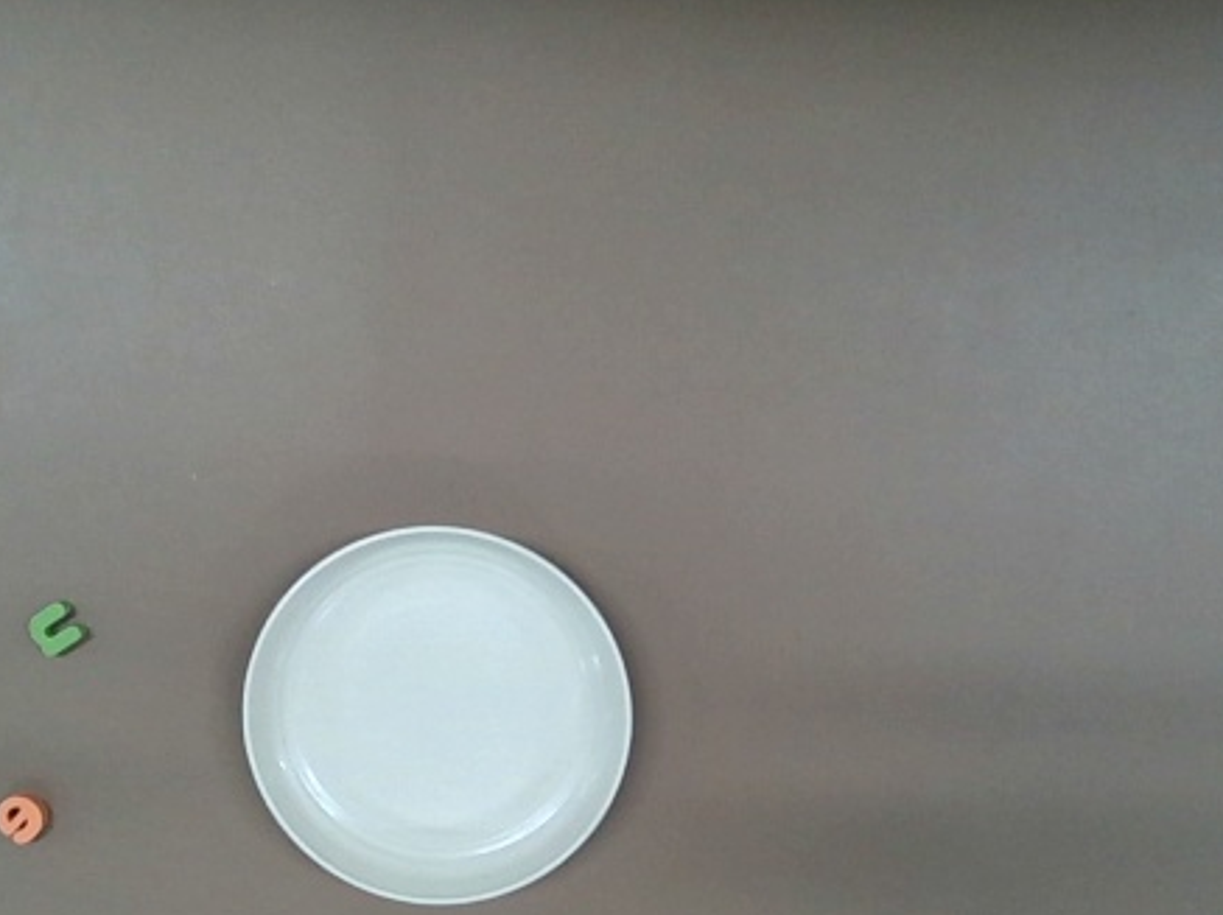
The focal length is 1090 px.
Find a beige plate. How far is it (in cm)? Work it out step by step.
Pixel: (437, 717)
Edge pixels: (242, 716), (633, 716)
Size in pixels = 633 − 242 = 391 px
Physical size ≈ 20.0 cm
Depth = focal length × physical size ÷ size in pixels = 1090 × 20.0 ÷ 391 = 55.8 cm
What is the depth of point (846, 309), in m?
0.539
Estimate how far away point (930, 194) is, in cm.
52.9
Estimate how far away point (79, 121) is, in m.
0.537
